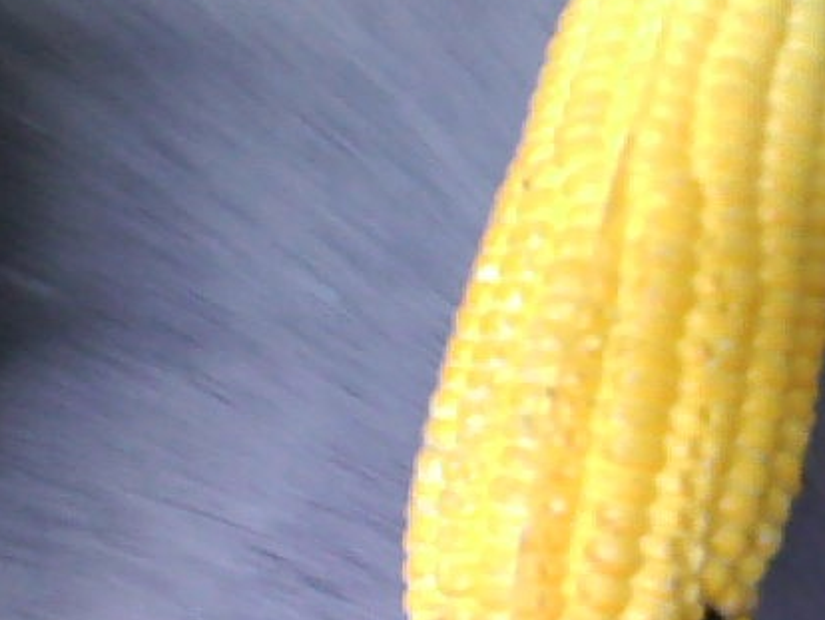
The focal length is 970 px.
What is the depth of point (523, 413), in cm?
10.4
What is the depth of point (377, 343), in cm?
20.6
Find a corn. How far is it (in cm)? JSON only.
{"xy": [614, 437], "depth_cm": 10.1}
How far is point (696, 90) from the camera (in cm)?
11.0
